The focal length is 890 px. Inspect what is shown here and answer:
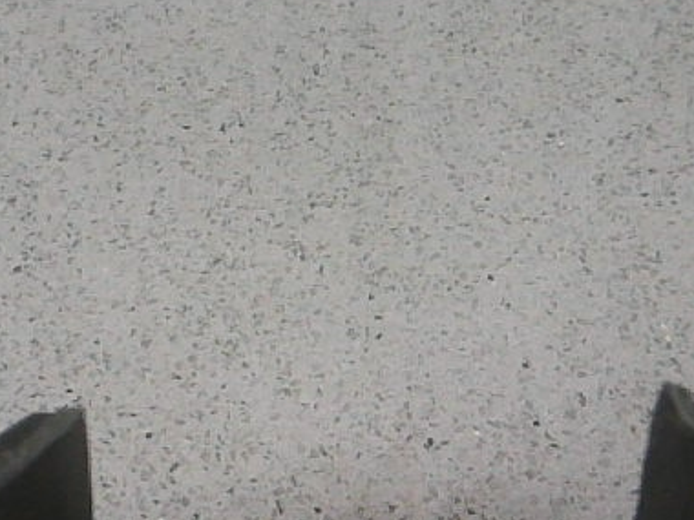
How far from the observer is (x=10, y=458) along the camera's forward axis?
0.315 feet

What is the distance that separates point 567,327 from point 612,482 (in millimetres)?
52

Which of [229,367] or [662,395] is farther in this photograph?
[229,367]

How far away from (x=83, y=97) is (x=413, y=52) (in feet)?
0.43

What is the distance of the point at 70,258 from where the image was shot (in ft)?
1.02

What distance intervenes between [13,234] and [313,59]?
0.13 meters

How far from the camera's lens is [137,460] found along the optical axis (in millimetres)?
274

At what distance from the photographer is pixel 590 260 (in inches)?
11.98

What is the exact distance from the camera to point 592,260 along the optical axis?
304 mm

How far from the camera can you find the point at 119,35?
365 mm

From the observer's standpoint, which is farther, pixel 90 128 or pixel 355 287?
pixel 90 128

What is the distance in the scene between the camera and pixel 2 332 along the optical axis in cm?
29.8

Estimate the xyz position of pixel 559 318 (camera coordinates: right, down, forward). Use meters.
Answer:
(0.070, 0.019, 0.294)

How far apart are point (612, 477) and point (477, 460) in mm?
40

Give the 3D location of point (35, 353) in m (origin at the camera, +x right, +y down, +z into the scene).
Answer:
(-0.101, 0.030, 0.294)

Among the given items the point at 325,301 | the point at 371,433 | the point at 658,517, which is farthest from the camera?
the point at 325,301

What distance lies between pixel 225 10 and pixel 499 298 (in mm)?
170

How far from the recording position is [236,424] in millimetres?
279

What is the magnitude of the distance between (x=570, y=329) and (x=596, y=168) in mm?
67

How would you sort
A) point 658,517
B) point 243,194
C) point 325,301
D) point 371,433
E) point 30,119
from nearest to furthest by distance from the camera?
point 658,517 < point 371,433 < point 325,301 < point 243,194 < point 30,119

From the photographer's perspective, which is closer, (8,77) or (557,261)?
(557,261)

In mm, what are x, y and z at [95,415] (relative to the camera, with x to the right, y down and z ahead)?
(-78, 48, 282)

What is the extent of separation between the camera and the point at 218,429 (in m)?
0.28
